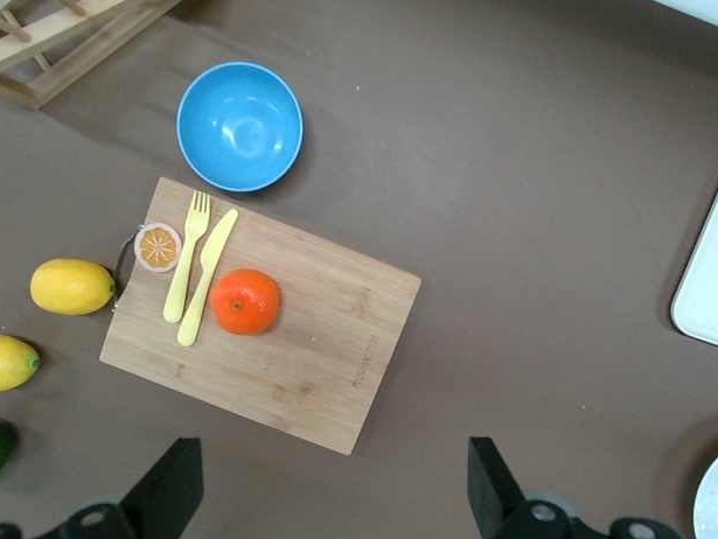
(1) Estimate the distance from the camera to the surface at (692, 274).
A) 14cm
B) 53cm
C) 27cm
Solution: B
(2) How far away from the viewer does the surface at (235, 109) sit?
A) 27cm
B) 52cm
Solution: B
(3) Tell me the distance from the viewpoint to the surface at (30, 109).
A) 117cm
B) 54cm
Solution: B
